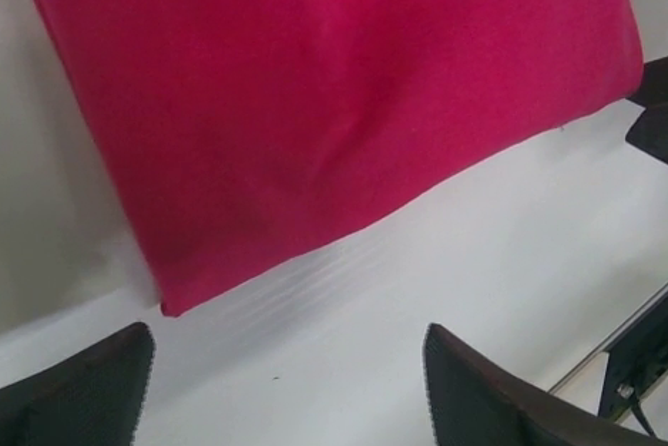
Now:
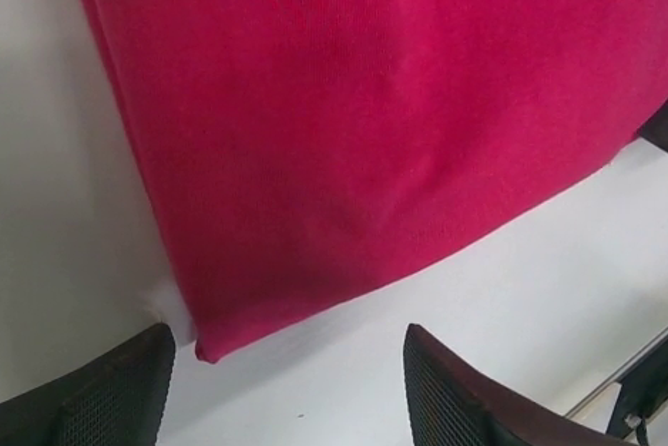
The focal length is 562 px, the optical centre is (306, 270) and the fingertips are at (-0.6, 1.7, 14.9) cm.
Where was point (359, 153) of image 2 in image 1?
[288, 113]
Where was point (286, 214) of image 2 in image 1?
[227, 172]
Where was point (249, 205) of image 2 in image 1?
[195, 170]
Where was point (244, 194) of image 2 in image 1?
[189, 159]
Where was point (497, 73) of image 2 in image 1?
[410, 34]
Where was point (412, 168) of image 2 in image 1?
[338, 126]
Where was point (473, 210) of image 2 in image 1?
[403, 166]
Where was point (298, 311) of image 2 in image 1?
[249, 266]
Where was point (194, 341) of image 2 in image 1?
[159, 302]
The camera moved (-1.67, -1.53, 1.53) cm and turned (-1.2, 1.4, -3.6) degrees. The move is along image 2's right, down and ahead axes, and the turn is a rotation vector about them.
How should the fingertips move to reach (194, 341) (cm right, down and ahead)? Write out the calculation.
Same point in image 1: (159, 302)
Lens distortion: small
Corrected for the turn = (159, 302) rotated by (1.2, -1.4, 3.6) degrees = (143, 281)
Parallax in y = 281 − 341 = -60 px
Pixels from centre = 281 − 270 = 11 px
Depth = (focal length × move down − pixels from centre × move ahead) / parallax = (562 × (-1.53) − 11 × 1.53) / (-60) = (-859.86 − 16.83) / (-60) = -876.69 / (-60) = 14.6 cm
Right of the camera = (x − centre x) × depth / focal length = (194 − 306) × 14.6 / 562 = -2.9 cm
Down from the camera = (y − centre y) × depth / focal length = (341 − 270) × 14.6 / 562 = 1.8 cm
From the fingertips = (right, down, depth) − fingertips = (-2.9, 1.8, 14.6) − (-0.6, 1.7, 14.9) = (-2.3, 0.1, -0.3) cm
Between the fingers? maybe
